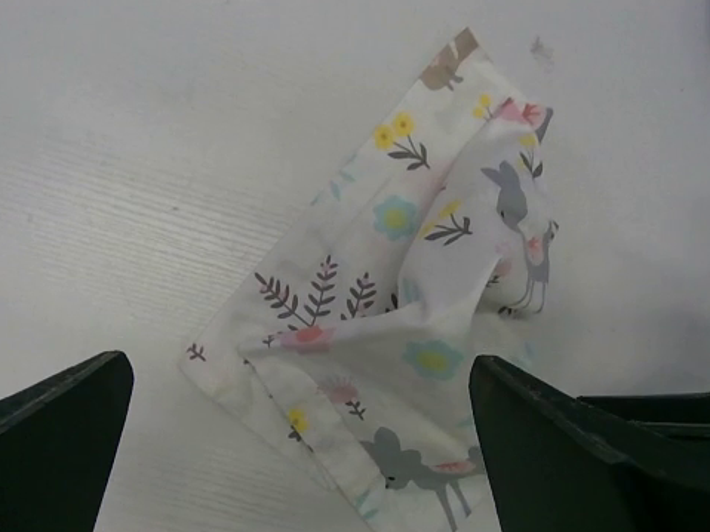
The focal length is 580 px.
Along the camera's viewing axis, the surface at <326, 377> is 12.6 inches out.
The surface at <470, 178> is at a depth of 12.8 inches.
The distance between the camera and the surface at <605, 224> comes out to 14.9 inches.
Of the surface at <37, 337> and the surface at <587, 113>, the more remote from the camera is the surface at <587, 113>.
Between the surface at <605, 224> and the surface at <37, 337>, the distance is 13.4 inches.
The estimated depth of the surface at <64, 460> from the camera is 4.2 inches.
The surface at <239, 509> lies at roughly 12.0 inches from the camera.
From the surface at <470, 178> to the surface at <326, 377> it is 5.3 inches.
